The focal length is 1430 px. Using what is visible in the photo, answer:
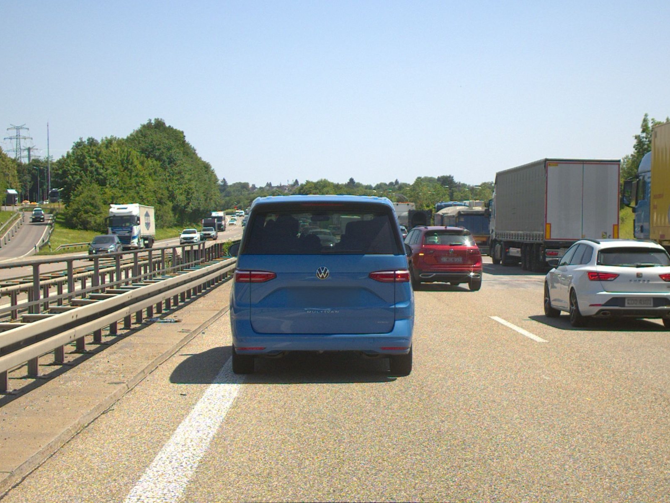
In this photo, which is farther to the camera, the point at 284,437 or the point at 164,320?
the point at 164,320

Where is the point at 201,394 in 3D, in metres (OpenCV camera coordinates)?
(-1.26, 1.33, 13.48)

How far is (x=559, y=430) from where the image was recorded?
11.2 metres

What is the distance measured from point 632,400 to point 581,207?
35971 mm

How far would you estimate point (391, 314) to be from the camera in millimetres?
14022

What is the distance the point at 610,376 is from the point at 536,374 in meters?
0.79

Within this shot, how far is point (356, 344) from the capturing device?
1390 centimetres

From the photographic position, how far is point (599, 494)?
28.1 ft

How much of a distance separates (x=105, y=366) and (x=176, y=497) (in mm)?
7115

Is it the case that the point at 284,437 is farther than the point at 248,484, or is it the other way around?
the point at 284,437

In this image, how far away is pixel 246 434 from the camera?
429 inches

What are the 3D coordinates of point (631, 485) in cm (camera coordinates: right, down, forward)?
(181, 142, 877)

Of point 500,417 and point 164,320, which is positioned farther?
point 164,320

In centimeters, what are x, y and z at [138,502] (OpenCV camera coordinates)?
(-111, 141, 814)

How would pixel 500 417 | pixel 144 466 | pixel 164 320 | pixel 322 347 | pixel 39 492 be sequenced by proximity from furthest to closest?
1. pixel 164 320
2. pixel 322 347
3. pixel 500 417
4. pixel 144 466
5. pixel 39 492

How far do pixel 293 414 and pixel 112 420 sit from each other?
156 centimetres

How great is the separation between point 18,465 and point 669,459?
4340mm

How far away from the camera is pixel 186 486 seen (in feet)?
28.4

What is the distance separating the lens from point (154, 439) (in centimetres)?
1055

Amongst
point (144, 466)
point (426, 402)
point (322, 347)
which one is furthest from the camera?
point (322, 347)

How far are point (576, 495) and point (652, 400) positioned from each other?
493cm

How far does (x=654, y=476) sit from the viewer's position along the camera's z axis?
9.09 meters

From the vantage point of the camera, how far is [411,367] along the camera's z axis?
47.6 feet
